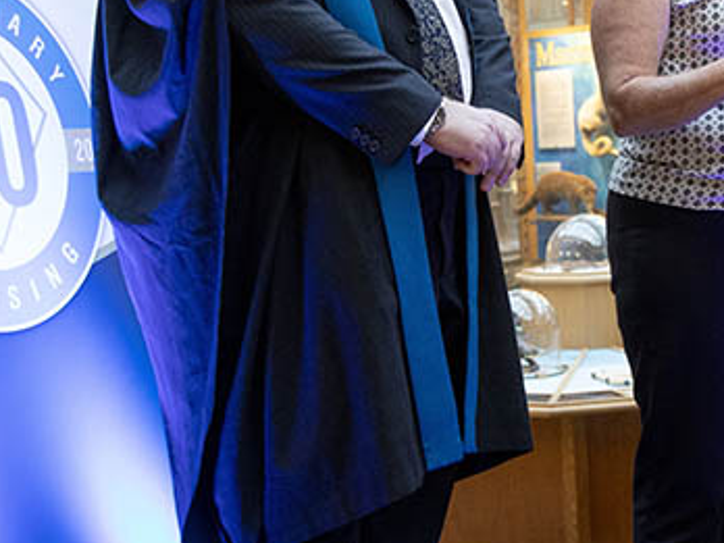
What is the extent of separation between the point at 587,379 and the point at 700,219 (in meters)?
2.08

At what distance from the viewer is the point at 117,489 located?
240cm

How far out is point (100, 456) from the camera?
237cm

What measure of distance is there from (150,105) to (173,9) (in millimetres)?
131

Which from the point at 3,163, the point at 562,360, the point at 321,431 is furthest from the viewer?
the point at 562,360

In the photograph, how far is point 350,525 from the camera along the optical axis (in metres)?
1.91

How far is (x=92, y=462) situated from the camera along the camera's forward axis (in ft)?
7.73

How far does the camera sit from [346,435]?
1848mm

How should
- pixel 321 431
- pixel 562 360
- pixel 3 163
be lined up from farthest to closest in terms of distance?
1. pixel 562 360
2. pixel 3 163
3. pixel 321 431

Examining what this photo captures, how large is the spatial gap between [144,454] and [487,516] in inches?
71.9

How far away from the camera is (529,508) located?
13.2 feet

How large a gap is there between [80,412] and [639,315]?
872 millimetres

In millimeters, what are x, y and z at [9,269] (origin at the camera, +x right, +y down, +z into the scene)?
(-520, -6, 2259)

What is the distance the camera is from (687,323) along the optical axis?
6.99 feet

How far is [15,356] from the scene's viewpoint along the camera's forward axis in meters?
2.24

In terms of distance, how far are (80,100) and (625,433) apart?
2020 millimetres

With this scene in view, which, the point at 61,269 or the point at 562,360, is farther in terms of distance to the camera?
the point at 562,360

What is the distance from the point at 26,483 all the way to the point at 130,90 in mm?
649

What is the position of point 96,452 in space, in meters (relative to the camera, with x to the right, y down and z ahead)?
(-0.41, 0.28, 2.37)

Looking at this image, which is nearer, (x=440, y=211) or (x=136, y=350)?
(x=440, y=211)

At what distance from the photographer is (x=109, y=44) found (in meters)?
1.95

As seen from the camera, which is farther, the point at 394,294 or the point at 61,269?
the point at 61,269

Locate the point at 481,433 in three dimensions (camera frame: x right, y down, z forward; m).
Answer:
(0.17, 0.22, 2.03)
